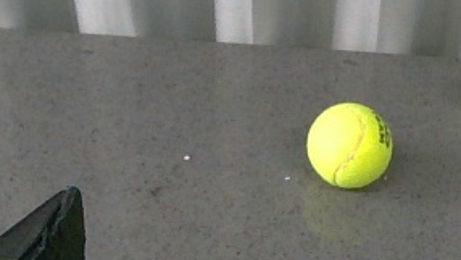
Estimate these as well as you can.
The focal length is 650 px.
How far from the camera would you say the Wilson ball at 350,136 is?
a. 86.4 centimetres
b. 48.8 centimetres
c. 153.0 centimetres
b

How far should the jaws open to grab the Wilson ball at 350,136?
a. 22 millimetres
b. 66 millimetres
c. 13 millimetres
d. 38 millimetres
b

